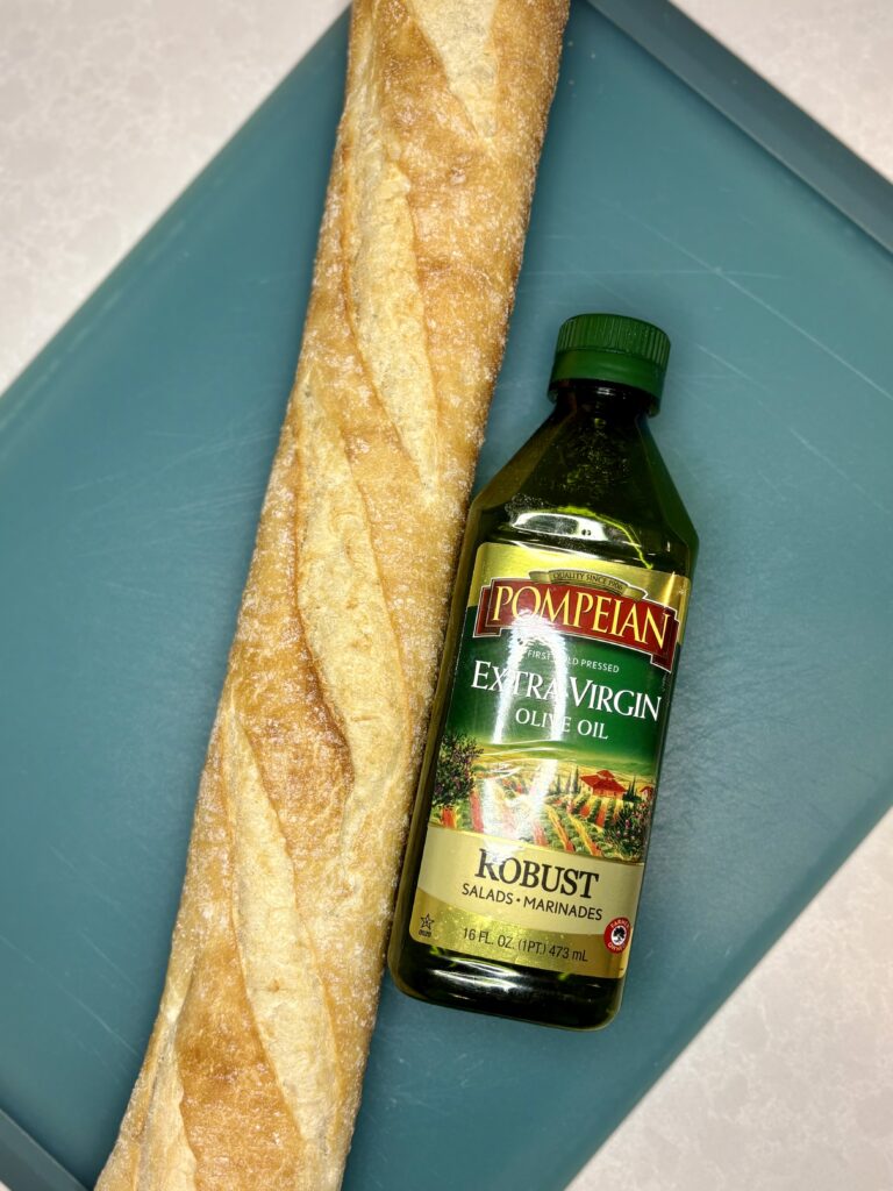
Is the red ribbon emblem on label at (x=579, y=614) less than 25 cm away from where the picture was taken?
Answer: No
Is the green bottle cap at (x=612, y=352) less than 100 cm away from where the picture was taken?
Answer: Yes
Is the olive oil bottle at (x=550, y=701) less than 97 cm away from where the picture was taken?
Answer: Yes
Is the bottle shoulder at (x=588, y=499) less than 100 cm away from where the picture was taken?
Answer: Yes
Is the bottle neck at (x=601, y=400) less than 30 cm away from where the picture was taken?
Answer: No
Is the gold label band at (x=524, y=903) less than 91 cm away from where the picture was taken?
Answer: Yes
